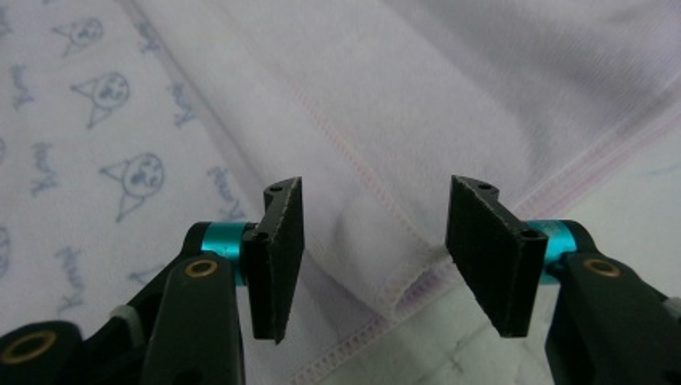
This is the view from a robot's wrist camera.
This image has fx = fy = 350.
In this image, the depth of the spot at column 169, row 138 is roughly 15.8 centimetres.
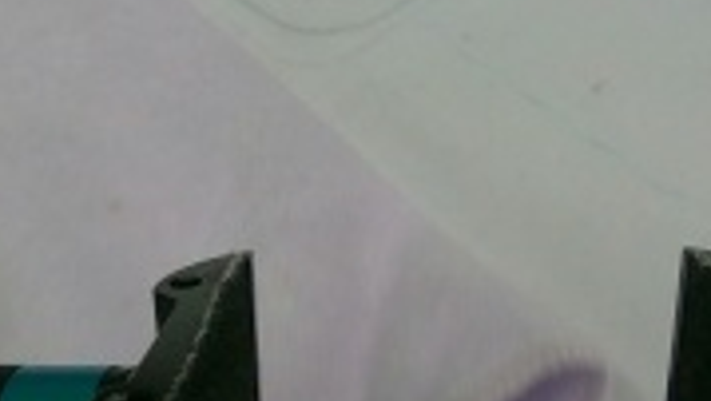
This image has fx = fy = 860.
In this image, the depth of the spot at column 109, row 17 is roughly 26.1 centimetres.
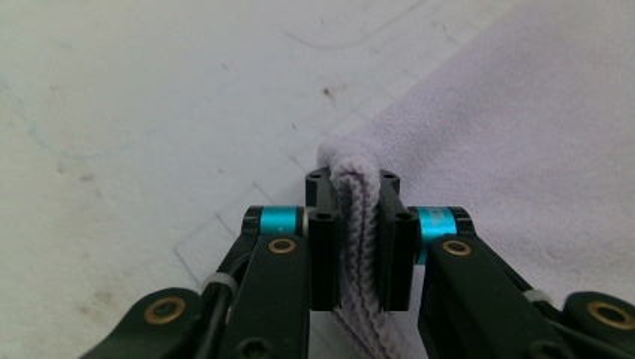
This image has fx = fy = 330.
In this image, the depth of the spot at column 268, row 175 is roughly 13.7 centimetres.
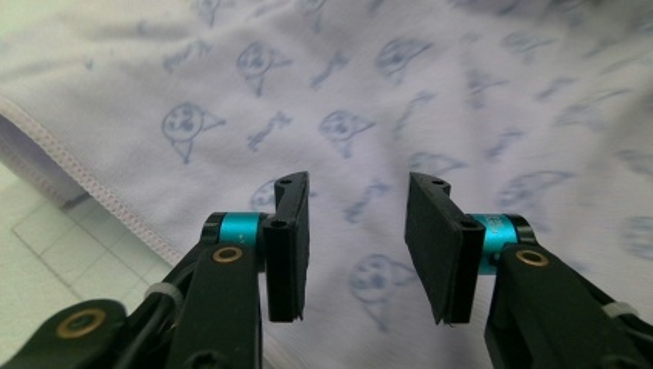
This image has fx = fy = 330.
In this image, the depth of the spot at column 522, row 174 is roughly 16.6 centimetres.
